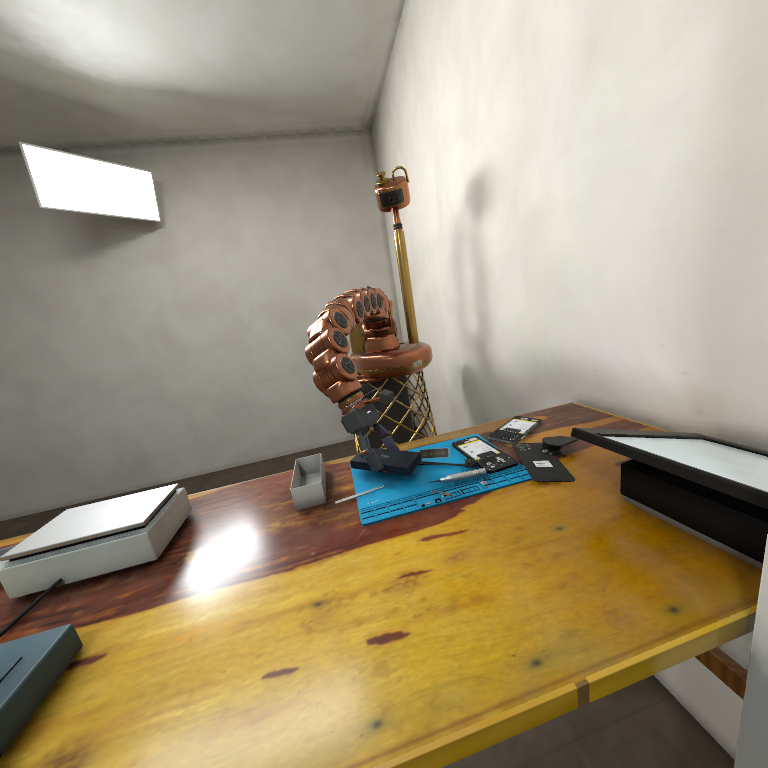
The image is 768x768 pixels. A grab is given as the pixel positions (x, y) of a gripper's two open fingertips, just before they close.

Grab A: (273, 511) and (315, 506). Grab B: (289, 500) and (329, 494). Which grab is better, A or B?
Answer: B

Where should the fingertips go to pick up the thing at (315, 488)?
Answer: [[288, 506], [330, 492]]

